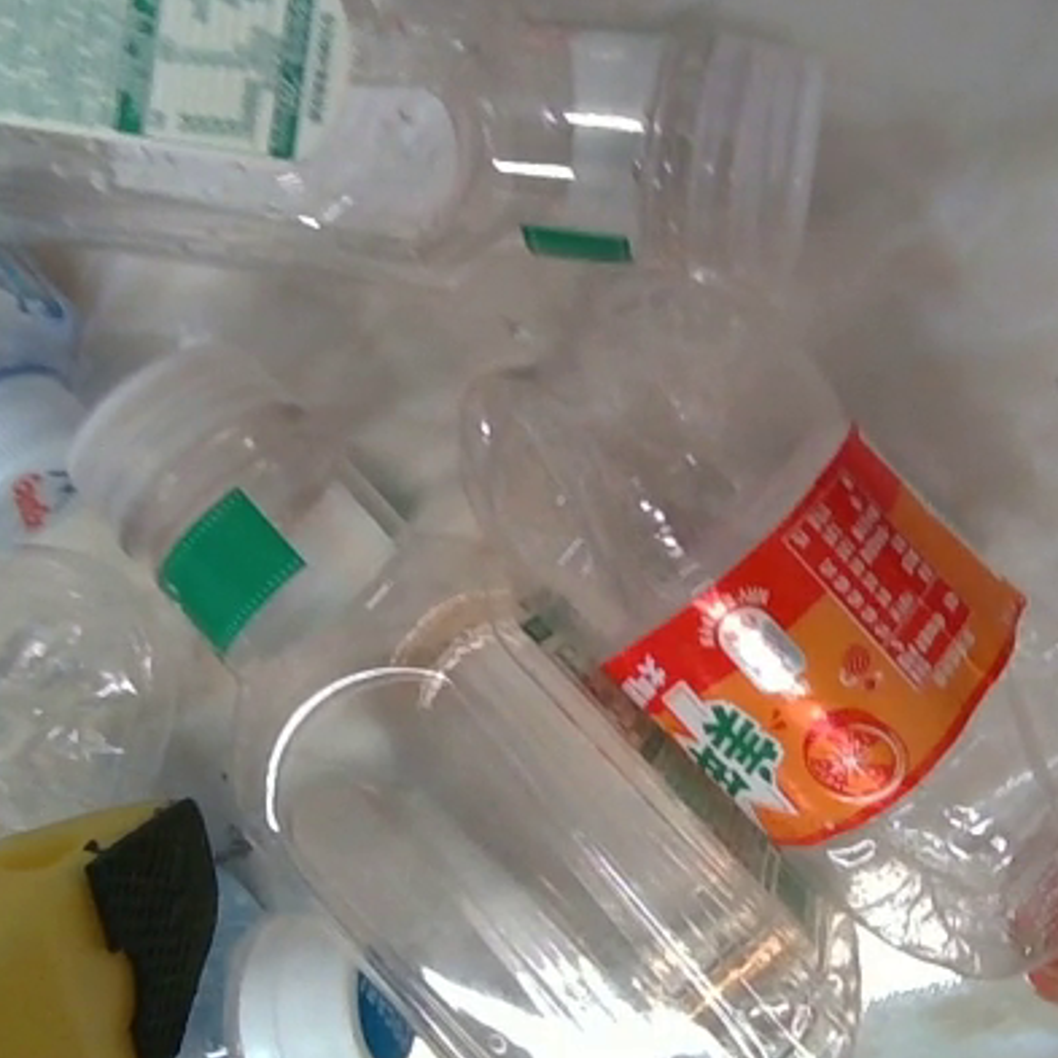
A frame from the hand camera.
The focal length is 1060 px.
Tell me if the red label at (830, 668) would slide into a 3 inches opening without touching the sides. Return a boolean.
true
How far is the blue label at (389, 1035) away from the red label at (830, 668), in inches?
Measured in 3D, the distance from the blue label at (389, 1035) to the red label at (830, 668) is 4.3 inches.
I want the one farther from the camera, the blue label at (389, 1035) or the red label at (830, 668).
Comparing the blue label at (389, 1035) with the red label at (830, 668), the object at greater depth is the blue label.
